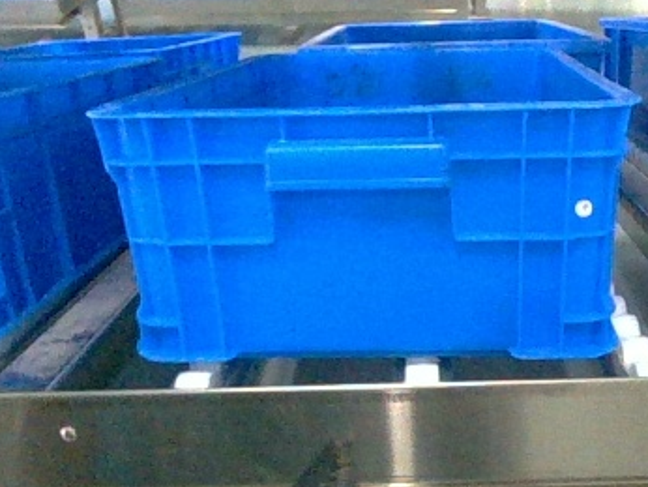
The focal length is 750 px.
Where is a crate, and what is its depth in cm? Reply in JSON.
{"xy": [407, 203], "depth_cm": 43.0}
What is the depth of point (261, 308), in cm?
46.2
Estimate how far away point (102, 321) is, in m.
0.497
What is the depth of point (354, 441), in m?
0.423
